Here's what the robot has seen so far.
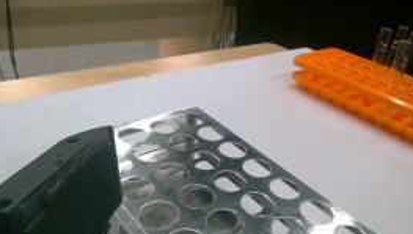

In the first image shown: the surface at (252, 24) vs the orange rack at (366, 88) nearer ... the orange rack at (366, 88)
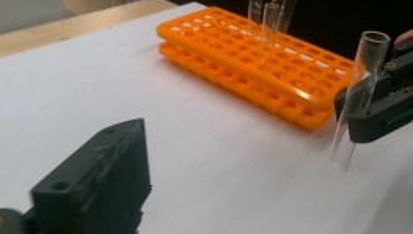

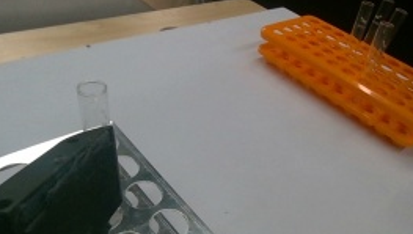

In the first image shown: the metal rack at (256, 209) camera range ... 18 centimeters
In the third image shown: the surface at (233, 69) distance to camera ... 45 centimeters
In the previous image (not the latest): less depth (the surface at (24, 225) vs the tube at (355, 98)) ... the surface at (24, 225)
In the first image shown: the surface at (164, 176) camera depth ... 19 centimeters
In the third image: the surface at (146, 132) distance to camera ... 33 centimeters
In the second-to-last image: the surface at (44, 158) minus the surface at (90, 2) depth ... -164 centimeters
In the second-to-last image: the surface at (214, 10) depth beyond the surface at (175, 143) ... 16 centimeters
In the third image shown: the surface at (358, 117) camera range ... 38 centimeters
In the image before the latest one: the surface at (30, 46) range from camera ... 51 centimeters
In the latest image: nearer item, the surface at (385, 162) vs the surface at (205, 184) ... the surface at (205, 184)
